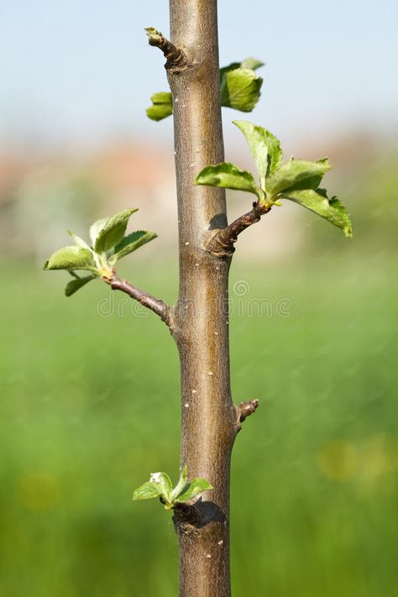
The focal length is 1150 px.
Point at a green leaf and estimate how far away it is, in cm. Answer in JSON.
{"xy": [323, 207], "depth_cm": 45.2}
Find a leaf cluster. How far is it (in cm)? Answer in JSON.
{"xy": [98, 249], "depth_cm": 52.9}
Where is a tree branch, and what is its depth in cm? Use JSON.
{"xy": [141, 297], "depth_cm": 50.8}
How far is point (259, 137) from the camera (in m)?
0.459
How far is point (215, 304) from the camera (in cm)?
47.1
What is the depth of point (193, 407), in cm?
47.4
